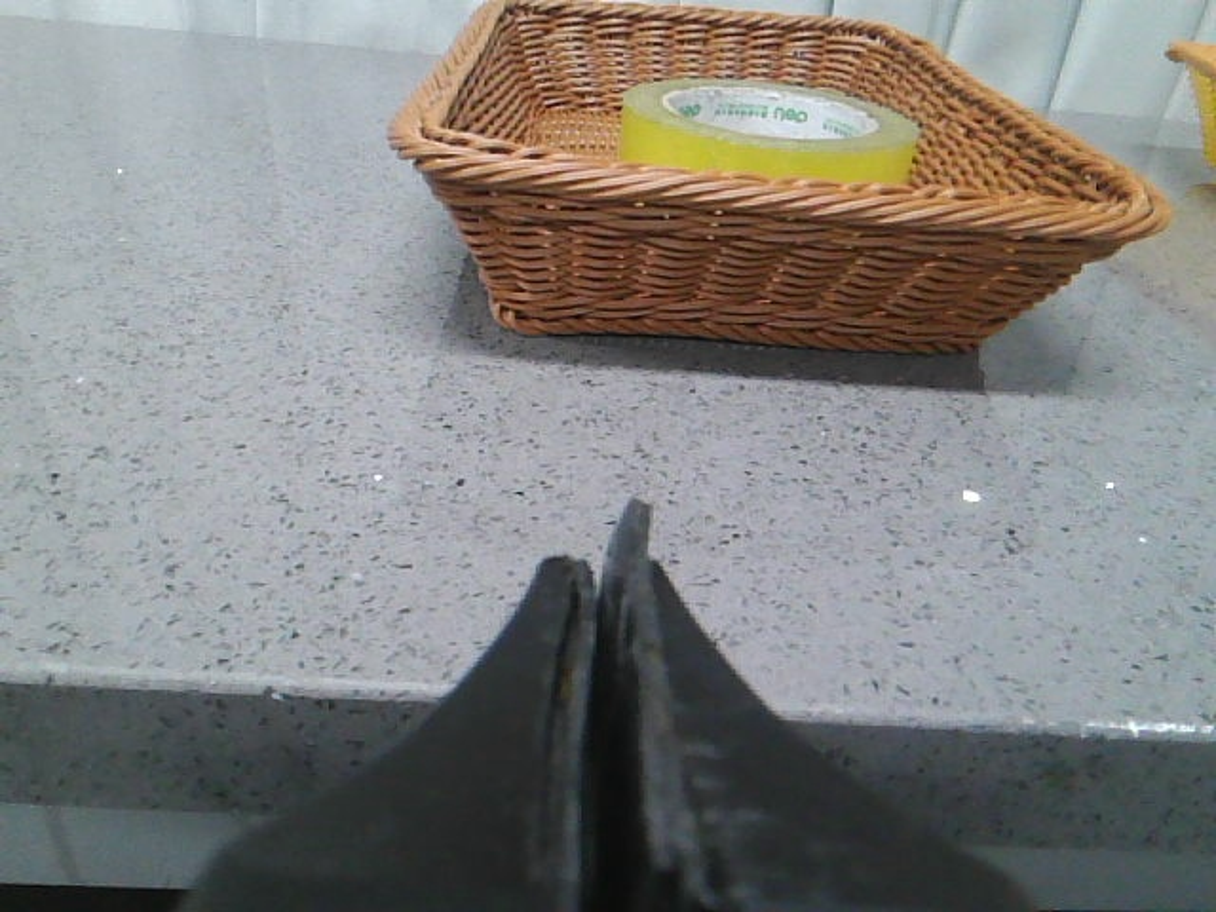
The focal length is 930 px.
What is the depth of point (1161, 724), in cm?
19.1
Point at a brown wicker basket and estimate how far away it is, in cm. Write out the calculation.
Position in the image: (760, 236)
Edges: (408, 160), (1161, 195)
Span in pixels = √((1161 - 408)² + (195 - 160)²) = 754 px
Actual span ≈ 22.9 cm
Depth = focal length · actual span / span in pixels = 930 · 22.9 / 754 = 28.2 cm
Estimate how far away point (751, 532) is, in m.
0.233
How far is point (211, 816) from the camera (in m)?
0.190
